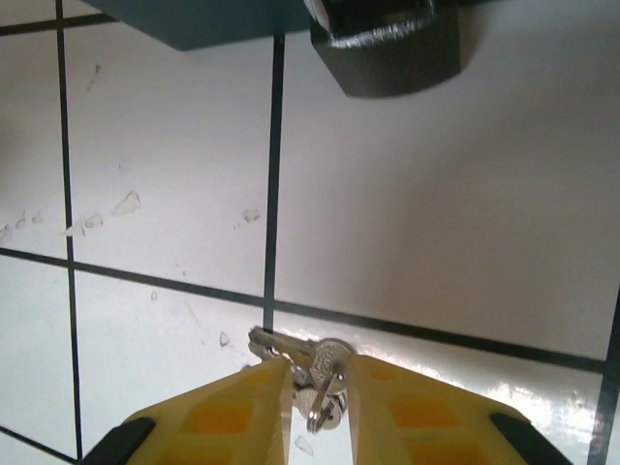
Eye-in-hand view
[INFO] distance from fingertips to the key near (315, 366): 3.5 cm
